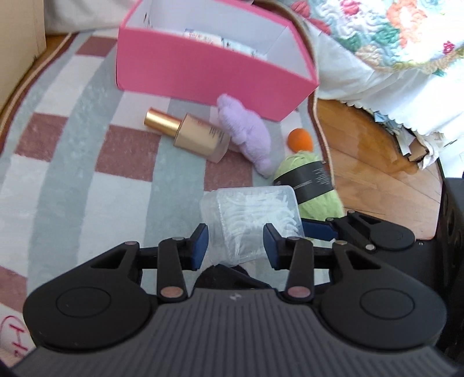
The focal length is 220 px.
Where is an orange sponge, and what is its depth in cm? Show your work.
Pixel: (300, 139)
Edges: (286, 141), (312, 139)
Size in pixels = sqrt((312 - 286)^2 + (141 - 139)^2) = 26 px
True size ≈ 4.3 cm
Distance from the camera = focal length * true size / size in pixels = 220 * 4.3 / 26 = 36.4 cm
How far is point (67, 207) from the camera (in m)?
0.178
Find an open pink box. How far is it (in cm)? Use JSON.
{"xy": [209, 70], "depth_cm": 25.1}
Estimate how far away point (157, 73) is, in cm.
24.6
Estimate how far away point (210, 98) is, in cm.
30.2
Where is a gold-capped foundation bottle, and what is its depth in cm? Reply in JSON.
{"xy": [191, 133], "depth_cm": 24.8}
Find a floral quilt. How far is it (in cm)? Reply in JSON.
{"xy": [391, 43], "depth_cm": 29.6}
